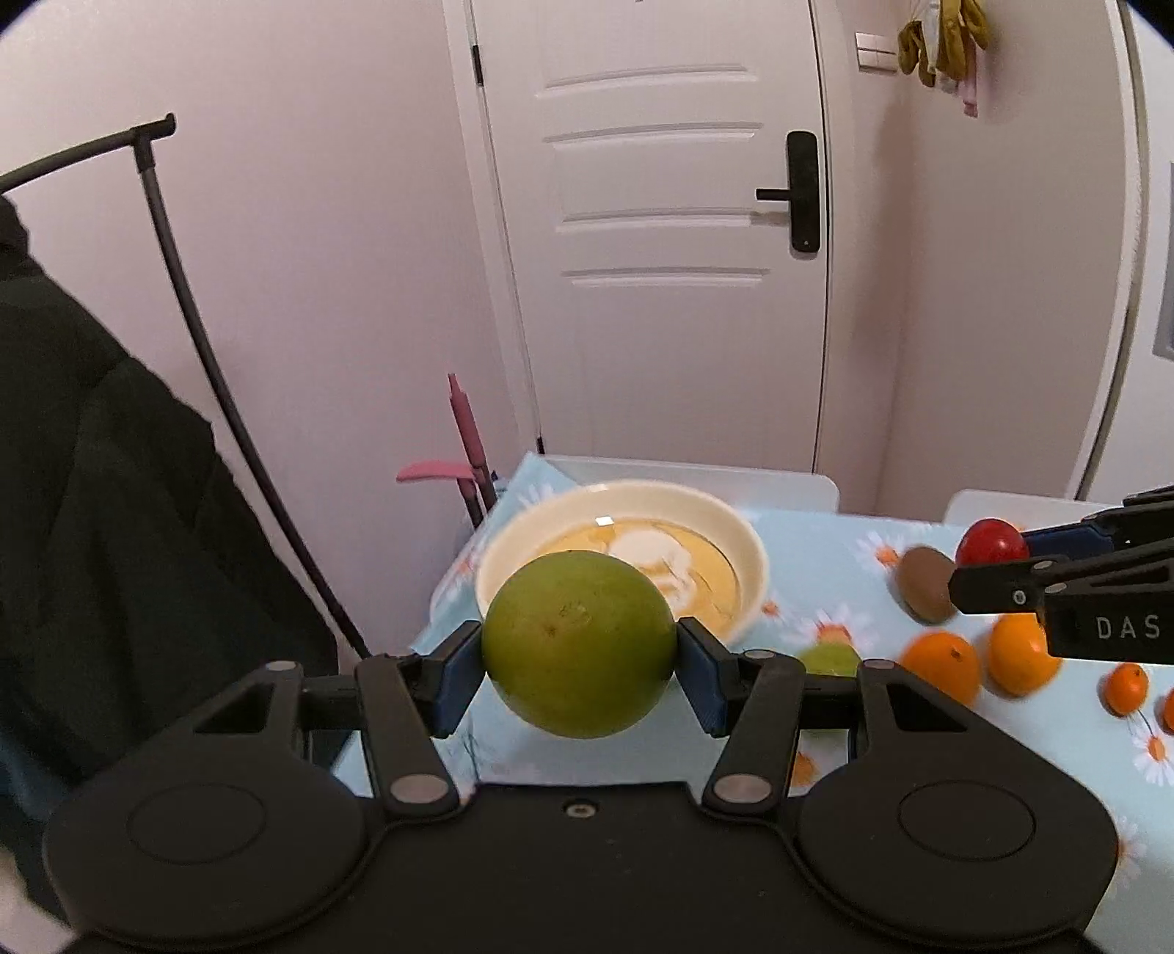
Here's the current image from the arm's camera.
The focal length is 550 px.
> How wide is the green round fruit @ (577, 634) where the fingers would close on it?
1.9in
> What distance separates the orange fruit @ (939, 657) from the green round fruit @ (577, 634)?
9.7in
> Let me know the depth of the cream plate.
17.6in
